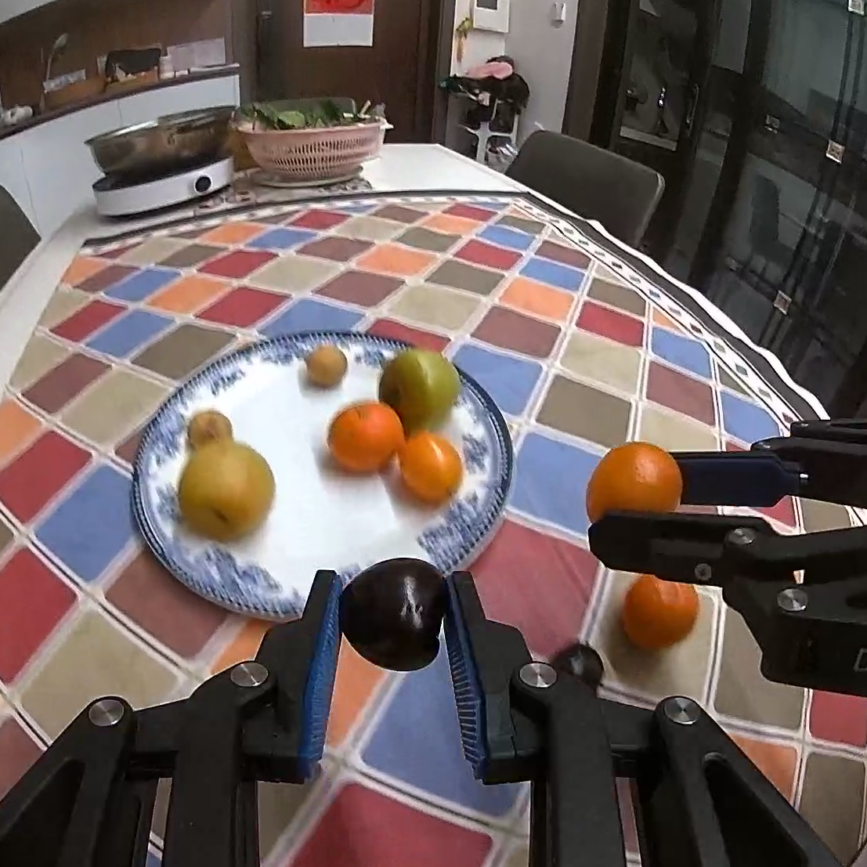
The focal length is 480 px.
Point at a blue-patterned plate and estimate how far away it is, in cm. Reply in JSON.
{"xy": [258, 597], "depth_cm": 20.5}
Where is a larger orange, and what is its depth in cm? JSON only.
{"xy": [661, 611], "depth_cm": 18.5}
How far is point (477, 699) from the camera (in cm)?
7.7
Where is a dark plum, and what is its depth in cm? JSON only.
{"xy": [396, 615], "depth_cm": 10.6}
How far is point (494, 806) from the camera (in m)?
0.156
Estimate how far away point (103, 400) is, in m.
0.314
